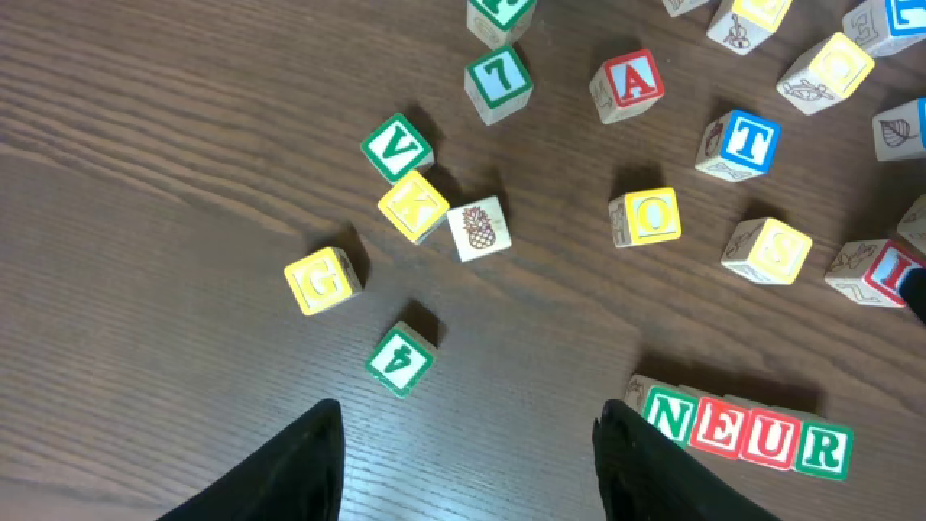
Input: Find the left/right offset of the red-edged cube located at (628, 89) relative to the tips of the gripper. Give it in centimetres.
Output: The arm's lateral step to align the jaws with the red-edged cube located at (628, 89) is 9.4 centimetres to the right.
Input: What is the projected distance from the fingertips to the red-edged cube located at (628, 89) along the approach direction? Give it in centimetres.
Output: Only counting the approach direction, the red-edged cube located at (628, 89) is forward of the fingertip plane by 21.5 centimetres.
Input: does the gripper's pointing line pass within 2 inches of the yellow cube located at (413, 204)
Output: Yes.
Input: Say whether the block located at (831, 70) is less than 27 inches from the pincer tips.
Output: Yes.
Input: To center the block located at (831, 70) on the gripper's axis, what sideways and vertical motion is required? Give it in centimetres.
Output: The sideways and vertical offset from the gripper's axis to the block located at (831, 70) is 21.4 centimetres to the right and 5.3 centimetres up.
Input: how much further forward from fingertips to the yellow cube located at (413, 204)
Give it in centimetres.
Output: Looking down the gripper's axis, the fingertips are behind the yellow cube located at (413, 204) by 18.1 centimetres.
